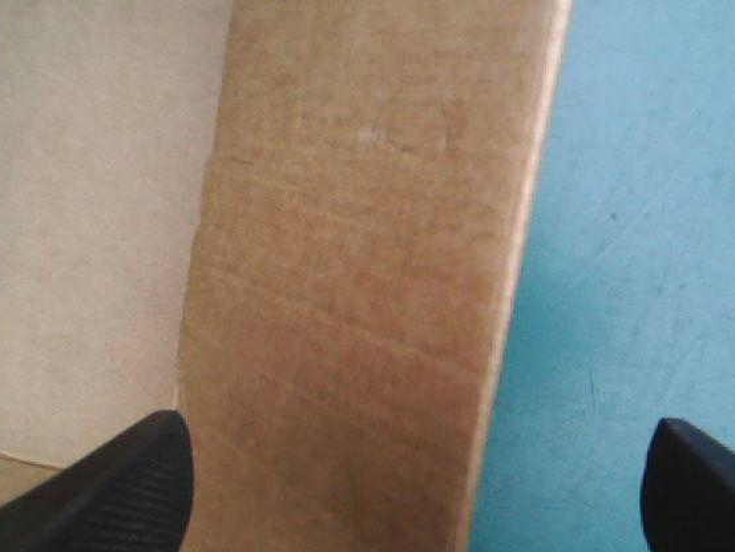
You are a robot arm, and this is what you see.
How far do the fingertips need to slide left or right to match up with the teal-green bench cover near 679,214? In centimeters, please. Reply in plain English.
=> About 8.3 cm right.
How far does the TCP still need to travel forward to reach the level of the teal-green bench cover near 679,214? In centimeters, please. Reply in plain English.
=> About 10.0 cm.
